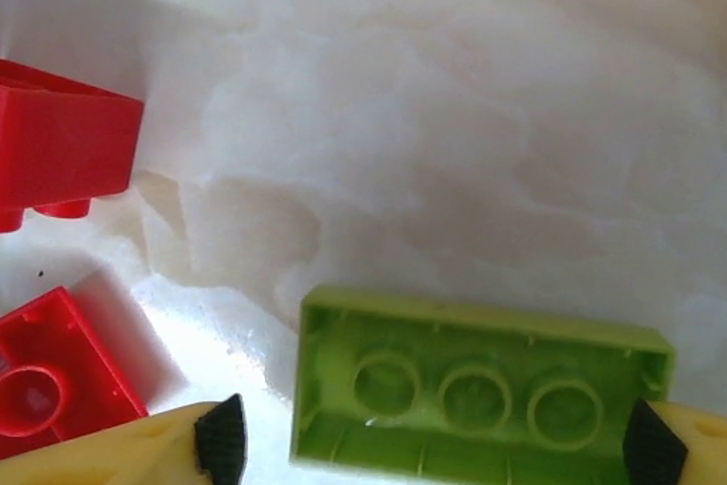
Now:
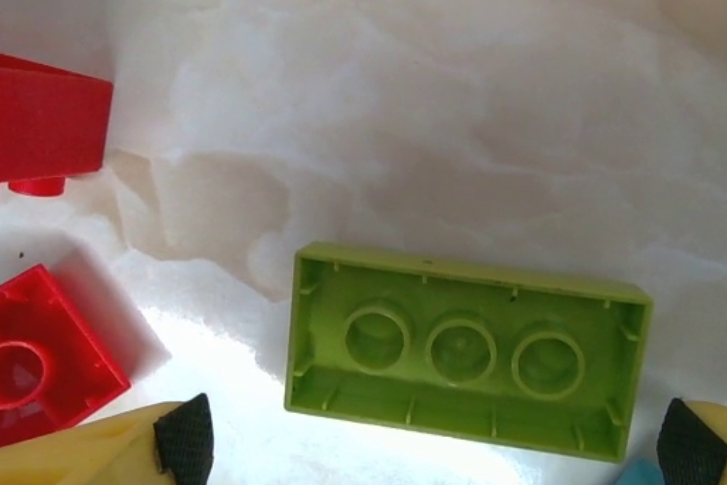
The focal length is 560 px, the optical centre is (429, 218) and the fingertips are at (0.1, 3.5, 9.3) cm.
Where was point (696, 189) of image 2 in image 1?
out of view
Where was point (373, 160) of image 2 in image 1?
[410, 195]
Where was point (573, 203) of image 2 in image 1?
[616, 248]
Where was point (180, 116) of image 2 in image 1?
[212, 140]
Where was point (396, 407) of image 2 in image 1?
[406, 455]
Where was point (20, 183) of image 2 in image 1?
[45, 207]
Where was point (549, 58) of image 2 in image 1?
[599, 98]
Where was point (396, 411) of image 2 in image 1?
[407, 459]
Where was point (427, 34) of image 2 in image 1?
[473, 68]
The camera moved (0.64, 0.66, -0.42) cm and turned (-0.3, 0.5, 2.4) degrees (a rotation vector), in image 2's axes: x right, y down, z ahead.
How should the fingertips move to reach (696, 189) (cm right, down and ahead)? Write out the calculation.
Match in image 1: out of view, so can't triangulate
Depth ≈ 10.6 cm
Right of the camera = (x - centre x) · depth / focal length = (696 - 429) · 10.6 / 560 = 5.1 cm
Down from the camera = (y - centre y) · depth / focal length = (189 - 218) · 10.6 / 560 = -0.5 cm
From the fingertips = (right, down, depth) - fingertips = (5.1, -0.5, 10.6) - (0.1, 3.5, 9.3) = (5.0, -4.0, 1.3) cm
If I closed now, would that point be between the fingertips? no
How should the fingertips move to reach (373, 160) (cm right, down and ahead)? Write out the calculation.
Match in image 1: (410, 195)
Lens distortion: small
Without the rotation = (410, 195) rotated by (0.3, -0.5, -2.4) degrees = (404, 193)
Shift in y = 193 - 160 = 33 px
Pixels from centre = 193 - 218 = -25 px
Depth = (focal length · move down - pixels from centre · move ahead) / shift = (560 · 0.66 - (-25) · (-0.42)) / 33 = (369.6 - 10.5) / 33 = 359.1 / 33 = 10.9 cm
Right of the camera = (x - centre x) · depth / focal length = (373 - 429) · 10.9 / 560 = -1.1 cm
Down from the camera = (y - centre y) · depth / focal length = (160 - 218) · 10.9 / 560 = -1.1 cm
From the fingertips = (right, down, depth) - fingertips = (-1.1, -1.1, 10.9) - (0.1, 3.5, 9.3) = (-1.2, -4.6, 1.6) cm
If I closed now, would that point be between the fingertips? no
